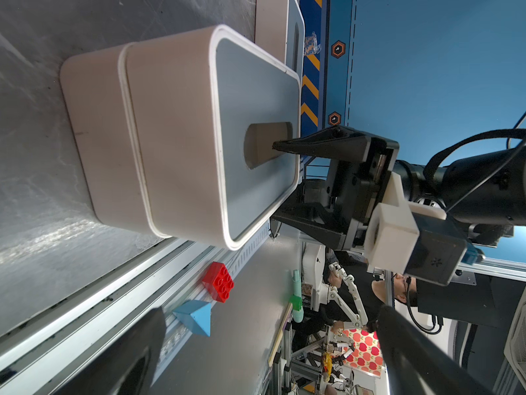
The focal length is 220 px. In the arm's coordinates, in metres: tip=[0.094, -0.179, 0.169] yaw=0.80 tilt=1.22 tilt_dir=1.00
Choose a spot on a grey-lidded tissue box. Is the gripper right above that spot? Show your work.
Grey-lidded tissue box: pixel (175, 137)
Where the gripper would land: (50, 249)
Error right in the picture ~ 0.028 m
Error up in the picture ~ 0.069 m
Picture right, in the arm's axes = (cos(yaw), sin(yaw)) = (cos(0.80), sin(0.80)) = (0.697, 0.717)
Picture up, in the arm's axes = (-sin(yaw), cos(yaw)) = (-0.717, 0.697)
Move = error right * picture right + error up * picture up = 0.028 * (0.697, 0.717) + 0.069 * (-0.717, 0.697) = (-0.030, 0.068) m
Goal = tip + move = (0.094, -0.179) + (-0.030, 0.068) = (0.064, -0.111) m
Length of the move = sqrt((-0.030)**2 + 0.068**2) = 0.074 m
Lined up (within 0.02 m)? 0.074 >= 0.02, so no
